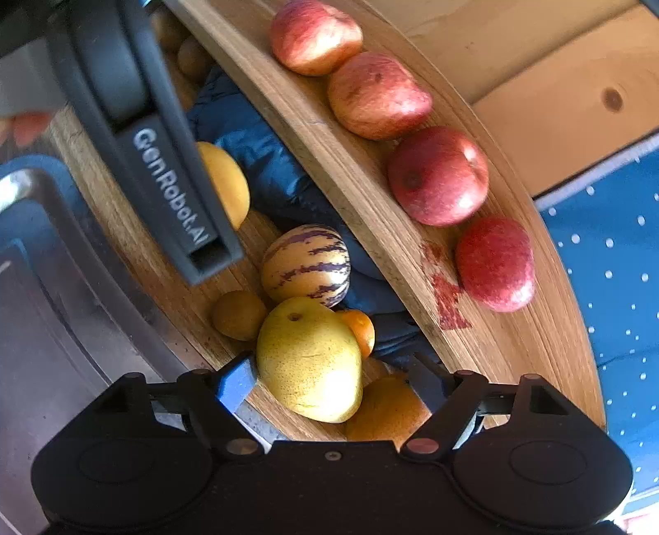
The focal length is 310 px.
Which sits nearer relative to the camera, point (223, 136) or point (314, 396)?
point (314, 396)

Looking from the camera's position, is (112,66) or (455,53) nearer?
(112,66)

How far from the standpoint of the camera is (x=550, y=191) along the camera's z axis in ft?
0.65

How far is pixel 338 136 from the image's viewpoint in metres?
0.18

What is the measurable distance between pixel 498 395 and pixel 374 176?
0.501 feet

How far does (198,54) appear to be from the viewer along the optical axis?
0.18 meters

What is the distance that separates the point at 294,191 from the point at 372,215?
51mm

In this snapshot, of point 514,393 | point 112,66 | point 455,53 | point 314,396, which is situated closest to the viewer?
point 112,66

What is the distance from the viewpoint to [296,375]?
138mm

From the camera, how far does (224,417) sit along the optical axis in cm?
6.7

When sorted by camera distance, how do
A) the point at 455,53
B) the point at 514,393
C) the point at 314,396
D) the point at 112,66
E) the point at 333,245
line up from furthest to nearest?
the point at 455,53 → the point at 333,245 → the point at 314,396 → the point at 514,393 → the point at 112,66

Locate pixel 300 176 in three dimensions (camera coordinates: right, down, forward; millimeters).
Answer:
(-20, -66, 180)

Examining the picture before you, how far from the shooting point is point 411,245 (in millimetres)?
187

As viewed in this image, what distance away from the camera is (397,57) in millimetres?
193

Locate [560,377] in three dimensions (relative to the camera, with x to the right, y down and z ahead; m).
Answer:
(0.234, 0.096, 0.244)

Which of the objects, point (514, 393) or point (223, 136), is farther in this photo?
point (223, 136)

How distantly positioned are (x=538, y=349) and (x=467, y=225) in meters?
0.15

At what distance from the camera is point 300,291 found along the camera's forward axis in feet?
0.52

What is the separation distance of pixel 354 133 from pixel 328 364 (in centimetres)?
14.8

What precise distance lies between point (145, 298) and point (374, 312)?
0.14 m

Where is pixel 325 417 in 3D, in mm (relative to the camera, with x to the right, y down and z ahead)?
(-4, 69, 148)

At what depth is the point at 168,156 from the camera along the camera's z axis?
5.4cm
